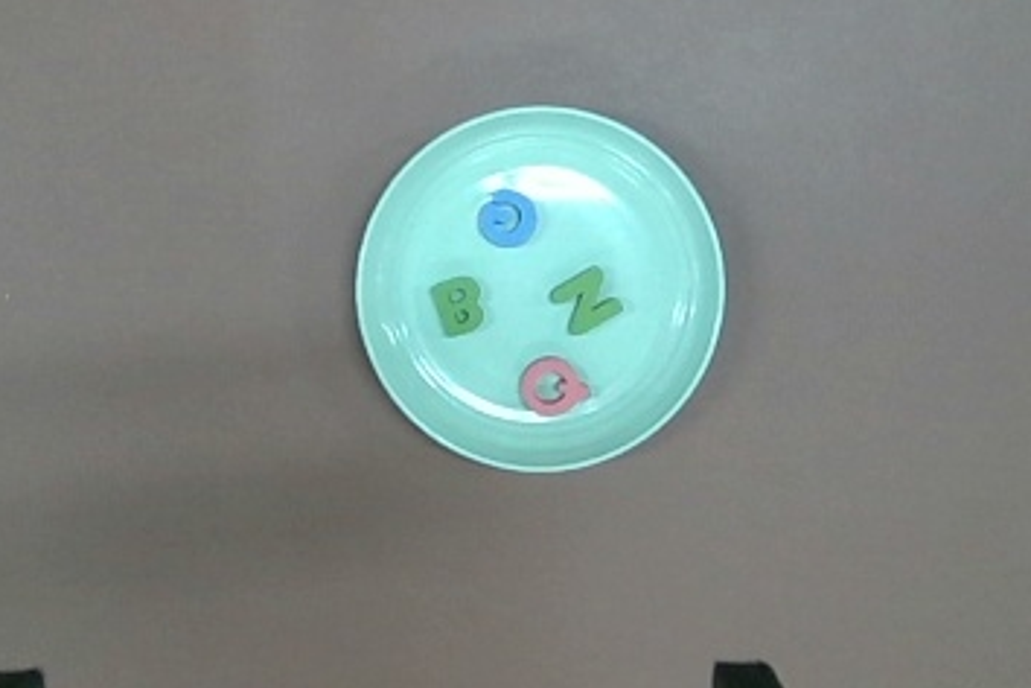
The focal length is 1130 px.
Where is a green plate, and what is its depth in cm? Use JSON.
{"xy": [543, 272], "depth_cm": 62.8}
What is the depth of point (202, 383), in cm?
64.5
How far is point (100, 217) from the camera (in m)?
0.640
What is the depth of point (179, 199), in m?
0.637
